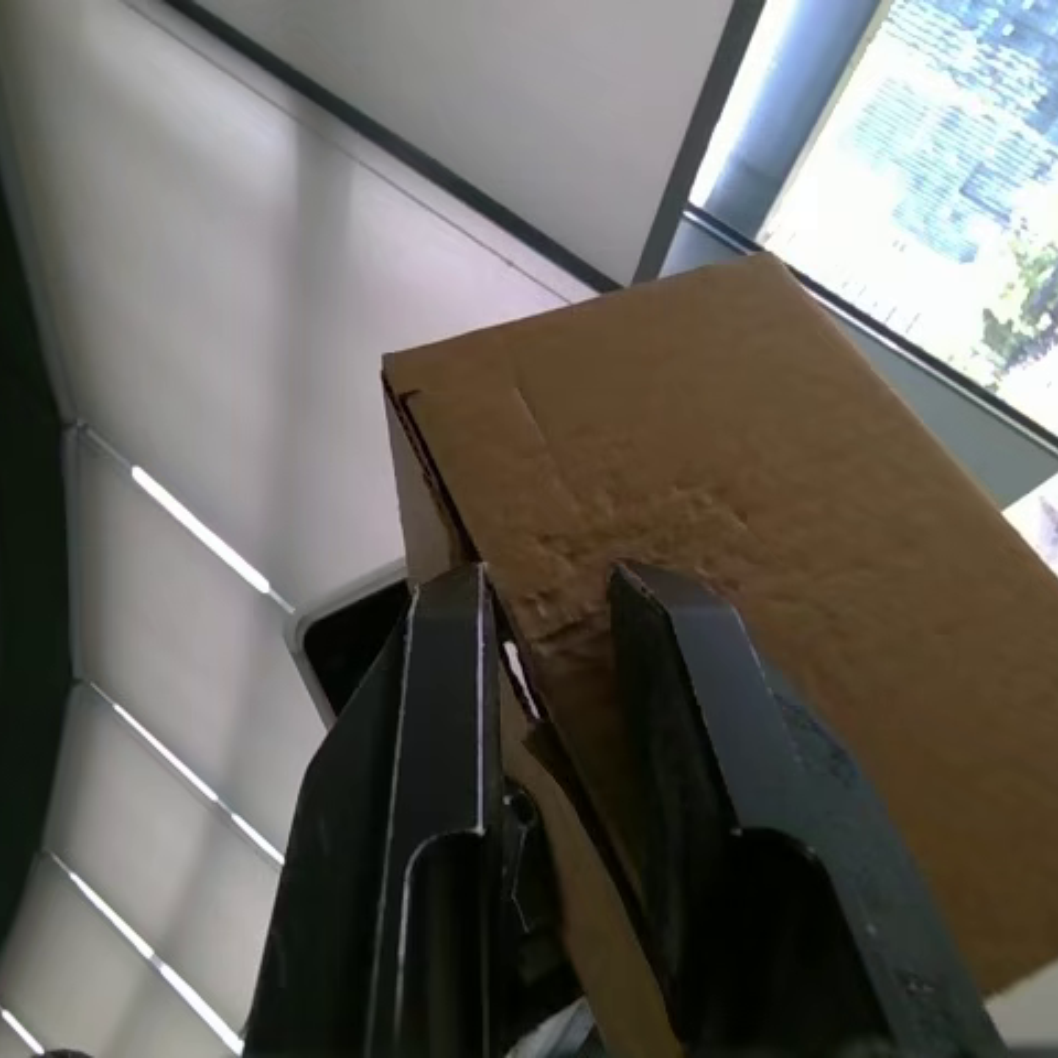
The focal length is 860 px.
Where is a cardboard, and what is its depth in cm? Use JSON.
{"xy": [688, 424], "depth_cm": 12.4}
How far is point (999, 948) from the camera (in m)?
0.089
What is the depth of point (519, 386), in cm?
12.3
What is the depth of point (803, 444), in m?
0.123
